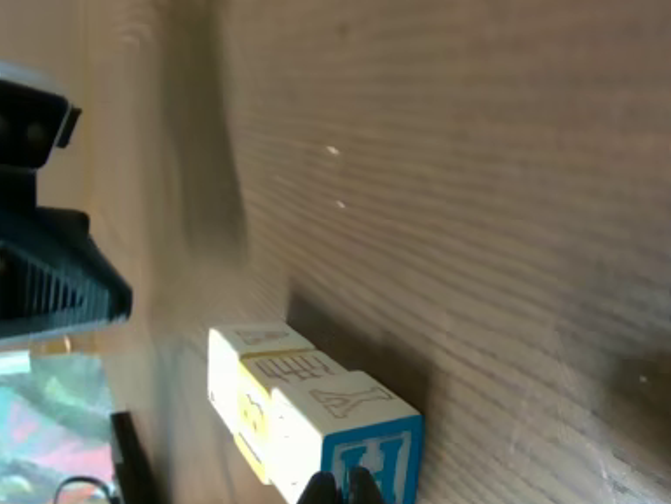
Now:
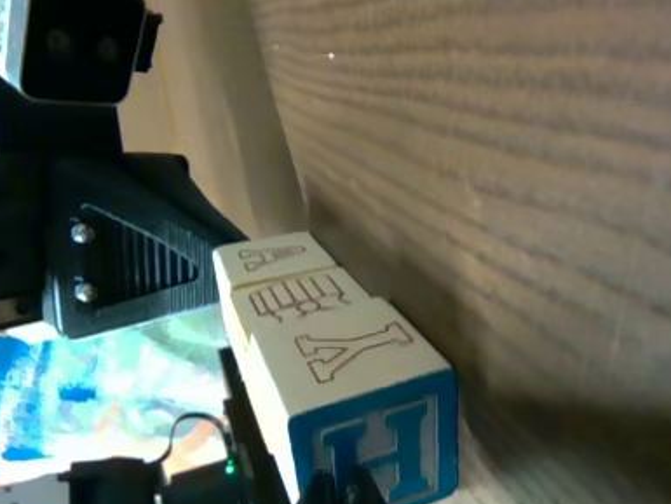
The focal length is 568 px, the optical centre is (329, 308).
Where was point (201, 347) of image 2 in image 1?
[77, 411]
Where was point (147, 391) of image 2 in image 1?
[8, 453]
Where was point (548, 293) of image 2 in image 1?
[488, 374]
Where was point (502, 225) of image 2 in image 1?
[464, 335]
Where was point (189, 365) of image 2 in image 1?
[60, 429]
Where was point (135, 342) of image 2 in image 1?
[4, 399]
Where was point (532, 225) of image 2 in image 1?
[483, 337]
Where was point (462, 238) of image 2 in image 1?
[434, 338]
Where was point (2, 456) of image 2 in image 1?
out of view
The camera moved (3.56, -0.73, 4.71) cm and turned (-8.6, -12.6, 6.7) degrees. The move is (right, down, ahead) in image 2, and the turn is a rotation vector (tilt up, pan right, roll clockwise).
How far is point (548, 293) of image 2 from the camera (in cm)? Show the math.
Same point in image 1: (488, 374)
Lens distortion: small
With the camera's turn undone = (488, 374) rotated by (8.6, 12.6, -6.7) degrees = (635, 262)
Shift in x = 635 − 548 = 87 px
Pixels from centre = 635 − 329 = 306 px
Depth = (focal length × move right − pixels from centre × move ahead) ÷ shift = (568 × 3.56 − 306 × 4.71) ÷ 87 = (2022.08 − 1441.26) ÷ 87 = 580.82 ÷ 87 = 6.7 cm
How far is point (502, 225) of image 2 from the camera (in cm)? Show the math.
Same point in image 1: (464, 335)
Lens distortion: small
With the camera's turn undone = (464, 335) rotated by (8.6, 12.6, -6.7) degrees = (604, 223)
Shift in x = 604 − 502 = 102 px
Pixels from centre = 604 − 329 = 275 px
Depth = (focal length × move right − pixels from centre × move ahead) ÷ shift = (568 × 3.56 − 275 × 4.71) ÷ 102 = (2022.08 − 1295.25) ÷ 102 = 726.83 ÷ 102 = 7.1 cm
